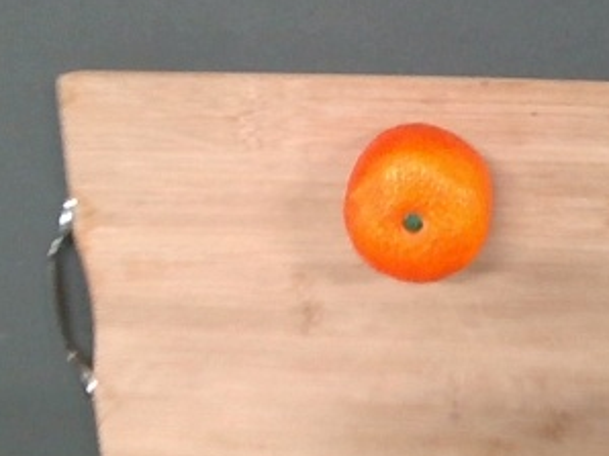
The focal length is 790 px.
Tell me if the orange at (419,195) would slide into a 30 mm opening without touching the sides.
No.
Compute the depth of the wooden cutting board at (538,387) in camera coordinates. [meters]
0.414 m.
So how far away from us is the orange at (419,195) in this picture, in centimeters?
32.9 cm.
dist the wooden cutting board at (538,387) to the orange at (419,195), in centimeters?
13.9 cm.
